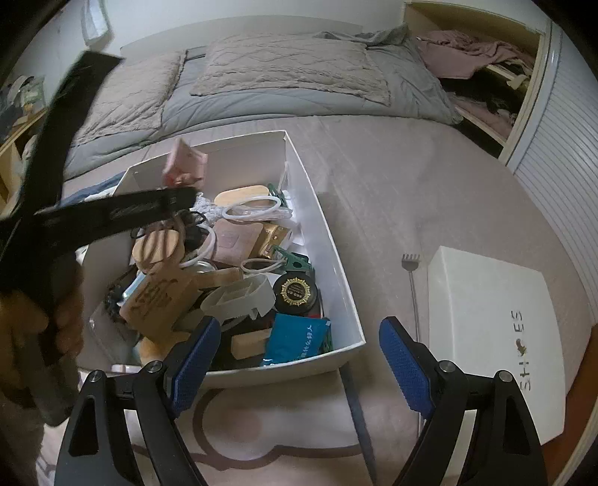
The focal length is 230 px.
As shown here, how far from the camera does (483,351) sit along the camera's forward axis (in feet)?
0.627

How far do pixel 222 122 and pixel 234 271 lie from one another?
60.8 centimetres

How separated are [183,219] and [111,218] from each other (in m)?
0.206

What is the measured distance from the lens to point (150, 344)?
0.182m

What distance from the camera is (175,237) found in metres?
0.243

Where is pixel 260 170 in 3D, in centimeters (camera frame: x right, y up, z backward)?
(-6.4, 13.8, -34.3)

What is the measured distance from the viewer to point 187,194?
6.33 inches

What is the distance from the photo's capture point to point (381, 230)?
0.358 m

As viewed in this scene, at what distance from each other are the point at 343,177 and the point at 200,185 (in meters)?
0.322

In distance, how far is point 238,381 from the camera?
0.537ft

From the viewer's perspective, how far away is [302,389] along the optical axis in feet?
0.682

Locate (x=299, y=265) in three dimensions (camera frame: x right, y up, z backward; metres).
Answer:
(-0.002, -0.009, -0.263)

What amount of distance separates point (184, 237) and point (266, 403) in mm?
212

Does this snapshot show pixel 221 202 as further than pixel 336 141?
No

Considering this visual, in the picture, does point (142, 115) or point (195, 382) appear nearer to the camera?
point (195, 382)

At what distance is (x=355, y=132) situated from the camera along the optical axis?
0.576 meters

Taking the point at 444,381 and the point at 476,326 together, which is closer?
the point at 444,381

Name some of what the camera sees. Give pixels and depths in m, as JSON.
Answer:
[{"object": "blue sachet", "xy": [295, 338], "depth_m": 0.189}, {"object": "white plastic holder", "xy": [239, 295], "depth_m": 0.179}, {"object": "metal back scratcher", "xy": [411, 284], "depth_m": 0.302}]
